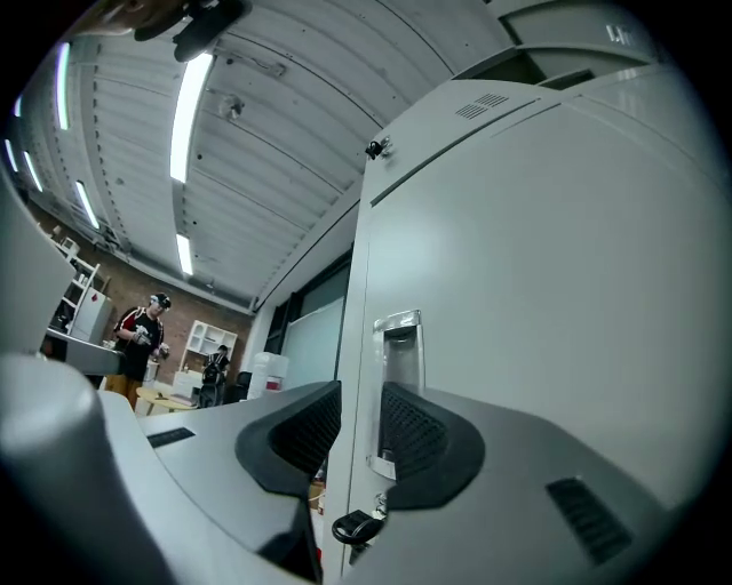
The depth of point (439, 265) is 10.9 cm.
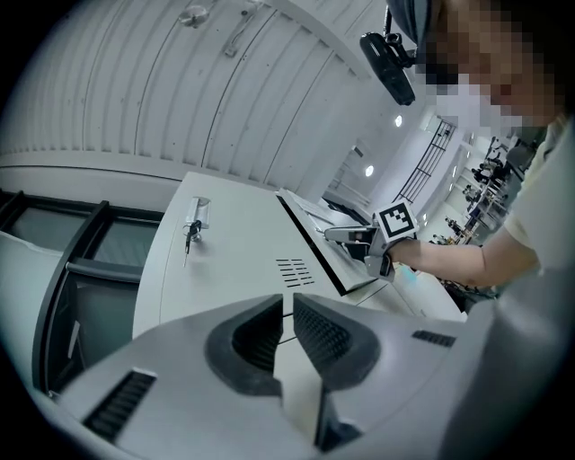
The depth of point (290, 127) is 128.0 cm.
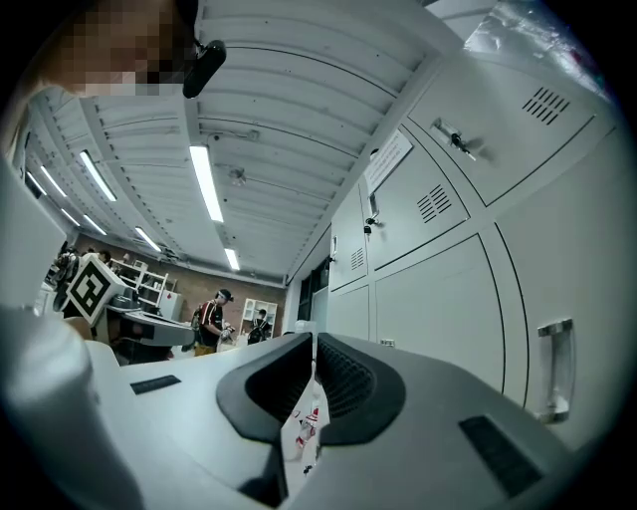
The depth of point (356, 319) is 42.8 cm.
